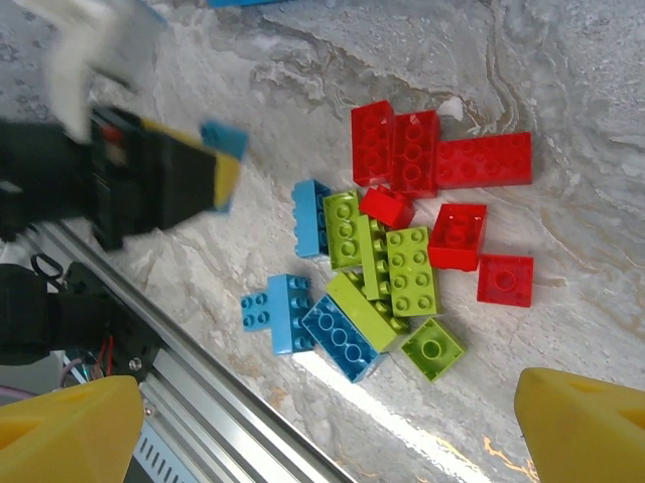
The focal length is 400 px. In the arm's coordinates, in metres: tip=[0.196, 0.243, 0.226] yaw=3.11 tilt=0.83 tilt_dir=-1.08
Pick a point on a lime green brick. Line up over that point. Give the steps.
Lime green brick: at (384, 331)
Going straight down, the gripper lands at: (473, 357)
Error right in the picture ≈ -0.053 m
Error up in the picture ≈ 0.018 m
Picture right, in the arm's axes = (cos(yaw), sin(yaw)) = (cos(3.11), sin(3.11)) = (-1.000, 0.032)
Picture up, in the arm's axes = (-sin(yaw), cos(yaw)) = (-0.032, -1.000)
Move = error right · picture right + error up · picture up = -0.053 · (-1.000, 0.032) + 0.018 · (-0.032, -1.000) = (0.052, -0.020) m
New position = tip + move = (0.196, 0.243) + (0.052, -0.020) = (0.248, 0.223) m
Length of the move = √(0.052² + (-0.020)²) = 0.056 m
Lined up before moving (within 0.02 m)? 0.056 ≥ 0.02, so no
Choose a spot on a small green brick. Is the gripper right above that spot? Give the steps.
Small green brick: at (430, 347)
Going straight down, the gripper lands at: (473, 357)
Error right in the picture ≈ -0.025 m
Error up in the picture ≈ 0.007 m
Picture right, in the arm's axes = (cos(yaw), sin(yaw)) = (cos(3.11), sin(3.11)) = (-1.000, 0.032)
Picture up, in the arm's axes = (-sin(yaw), cos(yaw)) = (-0.032, -1.000)
Move = error right · picture right + error up · picture up = -0.025 · (-1.000, 0.032) + 0.007 · (-0.032, -1.000) = (0.025, -0.008) m
New position = tip + move = (0.196, 0.243) + (0.025, -0.008) = (0.221, 0.235) m
Length of the move = √(0.025² + (-0.008)²) = 0.026 m
Lined up (within 0.02 m)? 0.026 ≥ 0.02, so no
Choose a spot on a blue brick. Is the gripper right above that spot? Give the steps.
Blue brick: at (307, 193)
Going straight down, the gripper lands at: (473, 357)
Error right in the picture ≈ -0.110 m
Error up in the picture ≈ 0.131 m
Picture right, in the arm's axes = (cos(yaw), sin(yaw)) = (cos(3.11), sin(3.11)) = (-1.000, 0.032)
Picture up, in the arm's axes = (-sin(yaw), cos(yaw)) = (-0.032, -1.000)
Move = error right · picture right + error up · picture up = -0.110 · (-1.000, 0.032) + 0.131 · (-0.032, -1.000) = (0.106, -0.135) m
New position = tip + move = (0.196, 0.243) + (0.106, -0.135) = (0.302, 0.108) m
Length of the move = √(0.106² + (-0.135)²) = 0.172 m
Lined up (within 0.02 m)? 0.172 ≥ 0.02, so no
